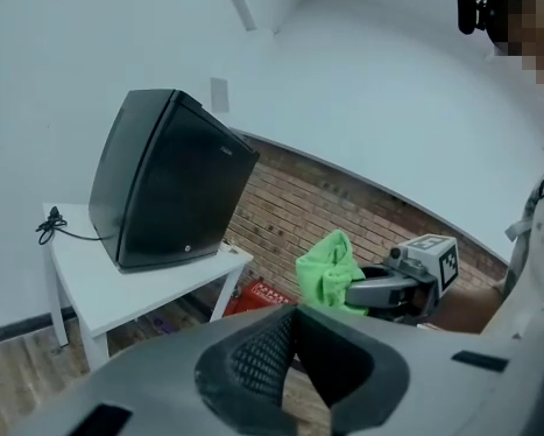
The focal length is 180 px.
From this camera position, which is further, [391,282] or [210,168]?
[210,168]

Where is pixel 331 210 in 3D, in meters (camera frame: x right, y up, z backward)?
(0.382, 0.049, -1.090)

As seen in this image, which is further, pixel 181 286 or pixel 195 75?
pixel 195 75

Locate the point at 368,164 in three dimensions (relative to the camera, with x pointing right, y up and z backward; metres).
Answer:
(0.561, 0.313, -0.910)

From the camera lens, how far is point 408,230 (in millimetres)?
951

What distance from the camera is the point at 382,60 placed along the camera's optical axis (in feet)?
2.828

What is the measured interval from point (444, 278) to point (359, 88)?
1265 millimetres

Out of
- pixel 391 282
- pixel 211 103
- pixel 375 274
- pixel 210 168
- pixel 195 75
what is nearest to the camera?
pixel 391 282

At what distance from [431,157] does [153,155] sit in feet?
4.410

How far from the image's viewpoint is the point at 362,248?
1.030 meters

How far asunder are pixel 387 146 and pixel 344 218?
1.735 feet

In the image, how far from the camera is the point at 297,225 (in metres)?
1.146

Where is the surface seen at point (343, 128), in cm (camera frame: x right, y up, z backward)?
(42.5, 55.0, -94.8)

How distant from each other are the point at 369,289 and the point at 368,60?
60.70 inches

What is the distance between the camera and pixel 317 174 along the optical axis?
1121 millimetres

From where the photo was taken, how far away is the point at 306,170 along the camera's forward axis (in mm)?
1141

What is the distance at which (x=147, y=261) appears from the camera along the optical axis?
0.451 meters

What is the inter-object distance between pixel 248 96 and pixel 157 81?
0.627 meters

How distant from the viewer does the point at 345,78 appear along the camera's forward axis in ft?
3.085

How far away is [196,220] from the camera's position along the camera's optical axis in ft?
1.868

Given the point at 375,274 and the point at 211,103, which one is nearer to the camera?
the point at 375,274

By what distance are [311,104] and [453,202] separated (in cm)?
111.3

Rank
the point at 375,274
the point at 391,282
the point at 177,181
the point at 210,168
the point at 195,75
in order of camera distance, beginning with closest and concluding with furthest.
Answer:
the point at 391,282 < the point at 375,274 < the point at 177,181 < the point at 210,168 < the point at 195,75
